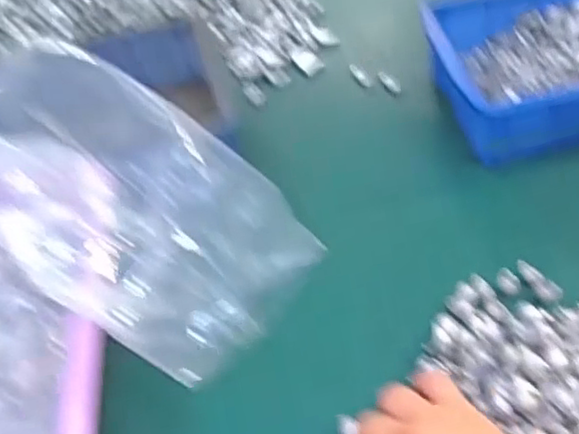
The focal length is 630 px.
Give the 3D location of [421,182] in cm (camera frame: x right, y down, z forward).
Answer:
(12.0, -3.1, 55.6)

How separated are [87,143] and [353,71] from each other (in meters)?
0.275

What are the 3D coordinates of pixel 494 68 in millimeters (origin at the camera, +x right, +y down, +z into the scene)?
(196, -141, 579)

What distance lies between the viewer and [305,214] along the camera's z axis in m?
0.561

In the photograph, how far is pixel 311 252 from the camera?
1.637 ft

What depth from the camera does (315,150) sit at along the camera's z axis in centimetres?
60.6

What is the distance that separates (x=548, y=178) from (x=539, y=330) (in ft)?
0.579

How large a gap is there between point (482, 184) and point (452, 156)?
0.043 m

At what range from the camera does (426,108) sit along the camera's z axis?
60.9 centimetres

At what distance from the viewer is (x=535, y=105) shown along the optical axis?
19.97 inches

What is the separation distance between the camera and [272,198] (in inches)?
19.28

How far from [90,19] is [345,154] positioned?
0.311 m

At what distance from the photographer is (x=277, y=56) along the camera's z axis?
2.246 feet

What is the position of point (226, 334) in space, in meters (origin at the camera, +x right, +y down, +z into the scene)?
(-0.036, 0.074, 0.408)

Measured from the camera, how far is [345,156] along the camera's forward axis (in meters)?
0.597

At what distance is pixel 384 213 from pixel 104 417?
0.265 m

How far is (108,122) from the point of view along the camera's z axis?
0.492m
